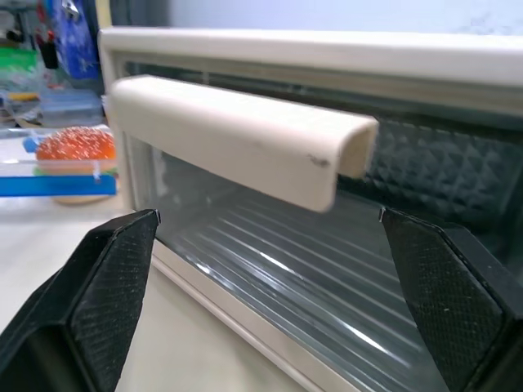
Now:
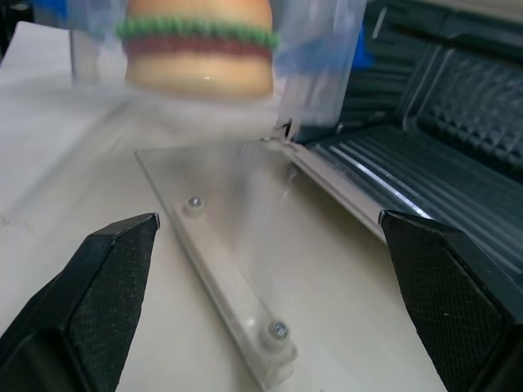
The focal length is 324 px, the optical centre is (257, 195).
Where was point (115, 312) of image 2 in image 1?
on the gripper
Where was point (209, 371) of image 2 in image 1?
out of view
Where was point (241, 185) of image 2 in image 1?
hidden
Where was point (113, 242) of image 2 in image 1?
on the gripper
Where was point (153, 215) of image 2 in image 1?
on the gripper
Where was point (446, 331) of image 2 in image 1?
on the gripper
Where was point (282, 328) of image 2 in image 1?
out of view
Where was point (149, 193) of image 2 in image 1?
out of view
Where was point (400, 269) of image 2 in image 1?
on the gripper
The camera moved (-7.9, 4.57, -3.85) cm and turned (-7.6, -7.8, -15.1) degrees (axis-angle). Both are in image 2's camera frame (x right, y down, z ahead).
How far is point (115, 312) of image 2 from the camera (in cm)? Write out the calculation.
Match in image 1: it moves with the camera, so can't triangulate
Depth ≈ 7.0 cm
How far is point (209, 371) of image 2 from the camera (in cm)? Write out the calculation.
Match in image 1: out of view, so can't triangulate
Depth ≈ 16.6 cm
